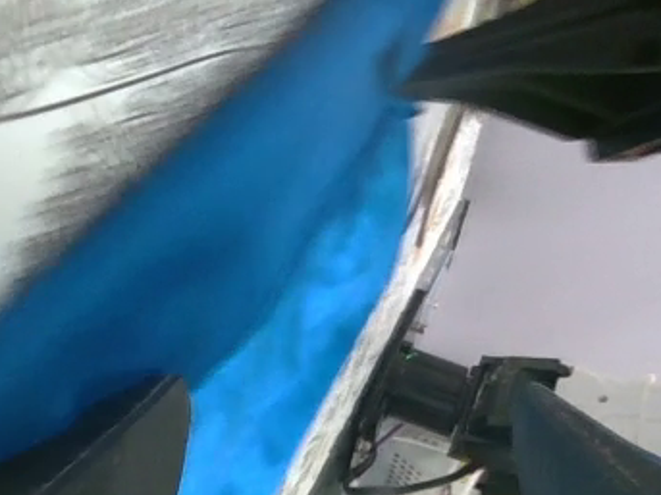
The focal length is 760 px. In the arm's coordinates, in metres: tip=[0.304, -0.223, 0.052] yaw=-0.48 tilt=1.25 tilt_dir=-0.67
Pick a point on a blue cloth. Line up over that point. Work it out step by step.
Blue cloth: at (237, 276)
Spot straight below the gripper: (204, 349)
Offset right in the picture ≈ 0.015 m
Offset up in the picture ≈ 0.006 m
Picture right, in the arm's axes = (cos(yaw), sin(yaw)) = (cos(-0.48), sin(-0.48)) = (0.887, -0.462)
Picture up, in the arm's axes = (-sin(yaw), cos(yaw)) = (0.462, 0.887)
Move = offset right × picture right + offset up × picture up = 0.015 × (0.887, -0.462) + 0.006 × (0.462, 0.887) = (0.016, -0.002) m
Target = tip + move = (0.304, -0.223) + (0.016, -0.002) = (0.320, -0.225) m
Length of the move = √(0.016² + (-0.002)²) = 0.016 m
Lined up already (within 0.02 m)? 0.016 < 0.02, so yes
